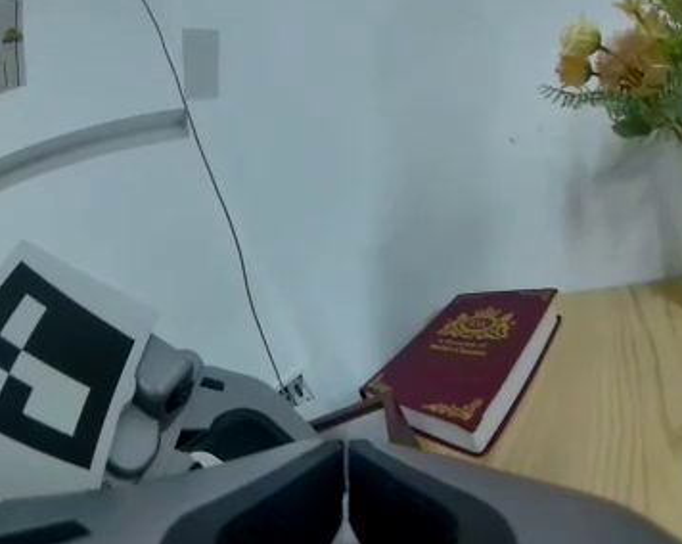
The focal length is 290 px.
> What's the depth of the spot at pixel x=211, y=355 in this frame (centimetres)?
65.8 cm.
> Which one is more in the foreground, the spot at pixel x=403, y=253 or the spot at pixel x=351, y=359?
Looks like the spot at pixel x=403, y=253.
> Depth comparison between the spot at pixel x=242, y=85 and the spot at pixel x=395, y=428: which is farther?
Probably the spot at pixel x=242, y=85.
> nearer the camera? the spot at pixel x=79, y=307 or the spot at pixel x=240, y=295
The spot at pixel x=79, y=307, it seems.
